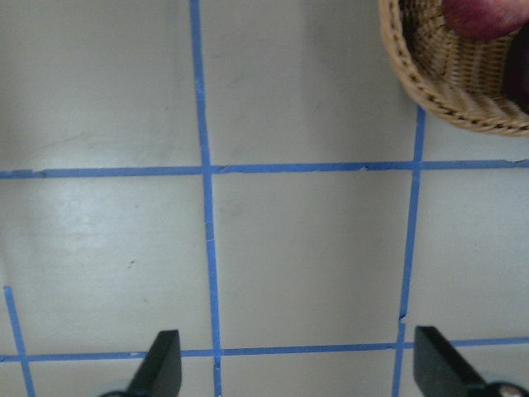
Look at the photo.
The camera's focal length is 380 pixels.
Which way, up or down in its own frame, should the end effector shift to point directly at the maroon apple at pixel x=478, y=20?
up

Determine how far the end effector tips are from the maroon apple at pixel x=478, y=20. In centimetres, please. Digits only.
36.6

